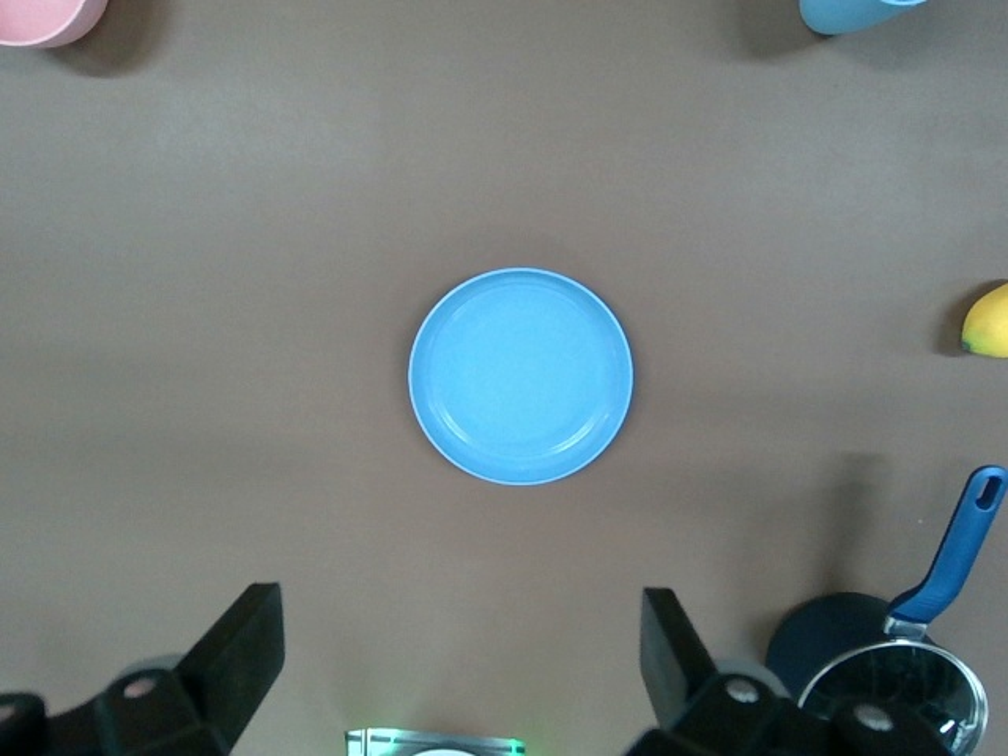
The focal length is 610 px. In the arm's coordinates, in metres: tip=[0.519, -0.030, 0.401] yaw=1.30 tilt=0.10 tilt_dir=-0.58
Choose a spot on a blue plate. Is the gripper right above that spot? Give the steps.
Blue plate: at (520, 361)
Spot straight below the gripper: (505, 352)
Offset right in the picture ≈ 0.014 m
Offset up in the picture ≈ -0.009 m
Picture right, in the arm's axes = (cos(yaw), sin(yaw)) = (cos(1.30), sin(1.30)) = (0.267, 0.964)
Picture up, in the arm's axes = (-sin(yaw), cos(yaw)) = (-0.964, 0.267)
Move = offset right × picture right + offset up × picture up = 0.014 × (0.267, 0.964) + (-0.009) × (-0.964, 0.267) = (0.012, 0.011) m
New position = tip + move = (0.519, -0.030) + (0.012, 0.011) = (0.531, -0.019) m
Length of the move = √(0.012² + 0.011²) = 0.016 m
Lined up (within 0.02 m)? 0.016 < 0.02, so yes
